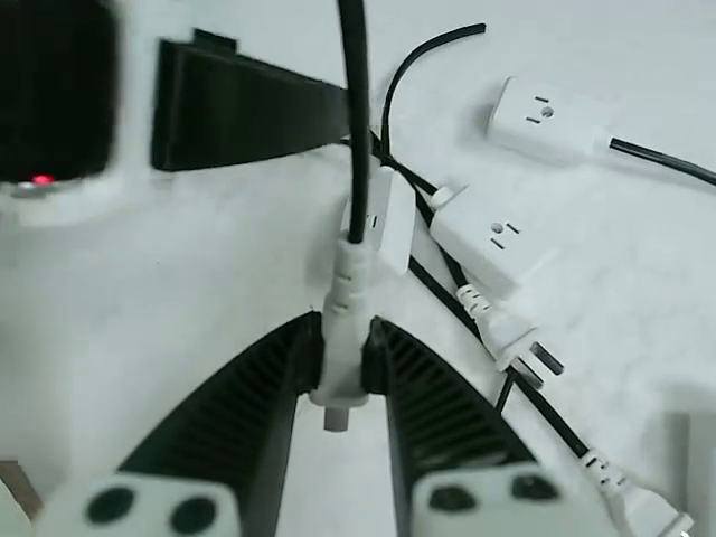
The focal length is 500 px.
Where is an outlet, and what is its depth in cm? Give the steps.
Location: (553, 123)
Edge pixels: (497, 105), (608, 142)
Apparent size = sqrt((608 - 497)**2 + (142 - 105)**2) = 117 px
True size ~ 6.4 cm
Distance from the camera = focal length * true size / apparent size = 500 * 6.4 / 117 = 27.4 cm
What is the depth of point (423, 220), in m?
0.255
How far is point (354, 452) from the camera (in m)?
0.215
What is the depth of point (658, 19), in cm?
29.6
